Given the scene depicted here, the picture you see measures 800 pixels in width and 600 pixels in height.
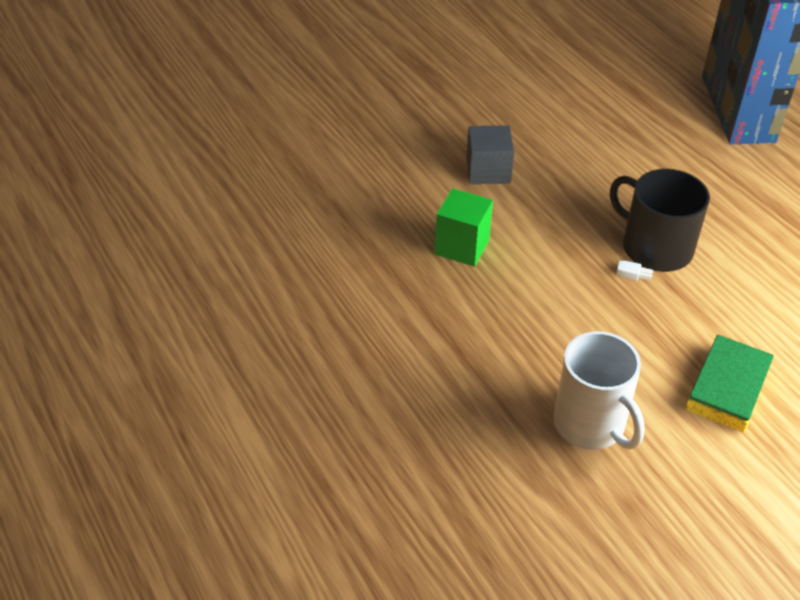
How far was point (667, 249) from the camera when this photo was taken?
1.307 meters

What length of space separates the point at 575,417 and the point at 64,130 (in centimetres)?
82.3

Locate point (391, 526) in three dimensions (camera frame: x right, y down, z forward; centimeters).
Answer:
(-0.8, 22.4, 109.2)

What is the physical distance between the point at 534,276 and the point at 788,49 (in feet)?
1.447

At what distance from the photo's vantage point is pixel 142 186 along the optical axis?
1.433 meters

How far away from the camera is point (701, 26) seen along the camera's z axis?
5.564ft

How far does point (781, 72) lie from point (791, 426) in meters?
0.494

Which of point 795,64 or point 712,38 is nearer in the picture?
point 795,64

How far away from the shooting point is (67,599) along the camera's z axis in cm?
103.5

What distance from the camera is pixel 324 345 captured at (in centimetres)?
125.1

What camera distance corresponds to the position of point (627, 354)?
3.707ft

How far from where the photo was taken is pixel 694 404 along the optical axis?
117.8 cm

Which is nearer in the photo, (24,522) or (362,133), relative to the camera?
(24,522)

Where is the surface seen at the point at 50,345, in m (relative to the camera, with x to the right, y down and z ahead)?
(-0.395, 0.051, 1.247)

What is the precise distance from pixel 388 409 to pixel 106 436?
299 millimetres

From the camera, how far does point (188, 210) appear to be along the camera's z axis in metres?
1.402

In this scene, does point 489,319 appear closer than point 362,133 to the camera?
Yes
